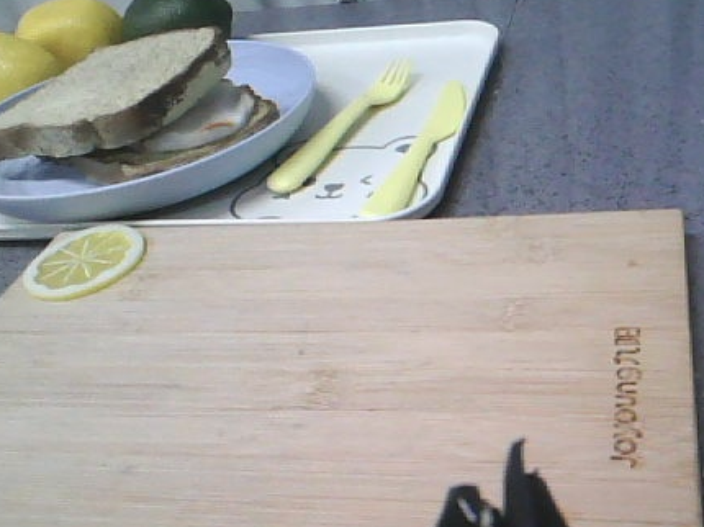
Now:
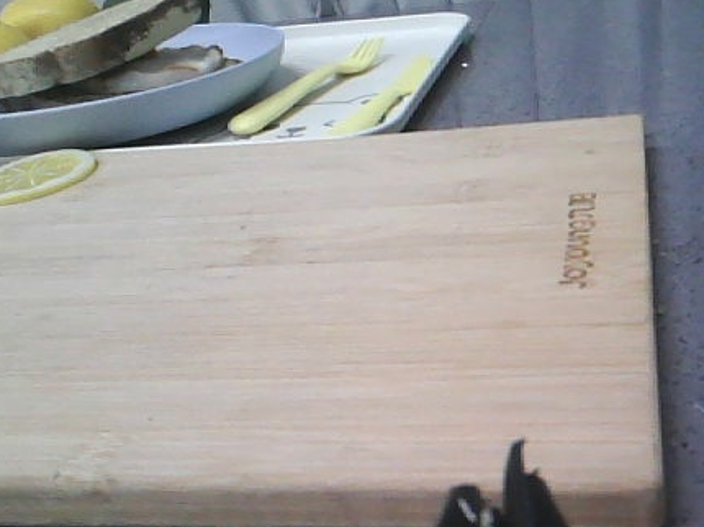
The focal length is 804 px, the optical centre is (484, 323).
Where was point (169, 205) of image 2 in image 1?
[225, 314]
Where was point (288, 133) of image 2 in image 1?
[327, 192]
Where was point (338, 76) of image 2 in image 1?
[370, 108]
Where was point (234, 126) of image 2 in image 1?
[274, 184]
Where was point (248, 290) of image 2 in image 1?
[316, 445]
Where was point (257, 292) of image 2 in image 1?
[325, 449]
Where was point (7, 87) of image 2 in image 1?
[46, 147]
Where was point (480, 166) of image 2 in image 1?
[524, 275]
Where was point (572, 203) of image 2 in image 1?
[618, 341]
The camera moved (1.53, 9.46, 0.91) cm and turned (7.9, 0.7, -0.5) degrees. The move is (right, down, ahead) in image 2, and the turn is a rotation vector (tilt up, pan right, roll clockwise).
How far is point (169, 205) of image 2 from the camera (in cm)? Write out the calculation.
Same point in image 1: (225, 314)
Lens distortion: small
Corrected for the turn = (225, 314) rotated by (-7.9, -0.7, 0.5) degrees = (212, 423)
Disparity in y = 423 - 205 = 218 px
Pixels from centre = 423 - 323 = 100 px
Depth = (focal length · move down - pixels from centre · move ahead) / disparity = (804 · 9.46 - 100 · 0.91) / 218 = (7605.84 - 91) / 218 = 7514.84 / 218 = 34.5 cm
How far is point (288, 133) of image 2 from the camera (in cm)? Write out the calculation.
Same point in image 1: (327, 192)
Lens distortion: small
Corrected for the turn = (327, 192) rotated by (-7.9, -0.7, 0.5) degrees = (320, 302)
Disparity in y = 302 - 133 = 169 px
Pixels from centre = 302 - 323 = -21 px
Depth = (focal length · move down - pixels from centre · move ahead) / disparity = (804 · 9.46 - (-21) · 0.91) / 169 = (7605.84 - (-19.11)) / 169 = 7624.95 / 169 = 45.1 cm
